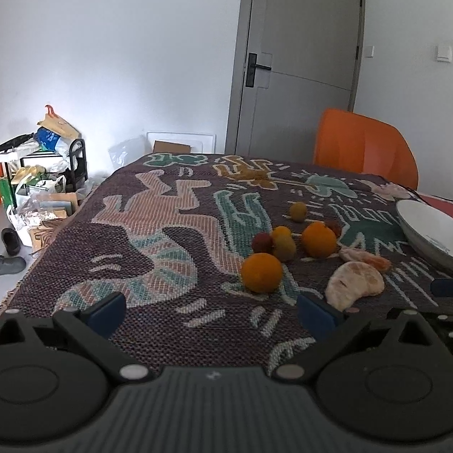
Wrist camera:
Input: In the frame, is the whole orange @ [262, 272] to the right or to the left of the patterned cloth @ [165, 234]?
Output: Right
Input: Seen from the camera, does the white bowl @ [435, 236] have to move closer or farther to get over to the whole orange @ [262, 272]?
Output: Closer
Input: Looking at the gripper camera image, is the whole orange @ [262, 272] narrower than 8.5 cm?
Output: Yes
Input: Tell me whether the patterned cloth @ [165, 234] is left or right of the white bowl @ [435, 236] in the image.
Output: Left
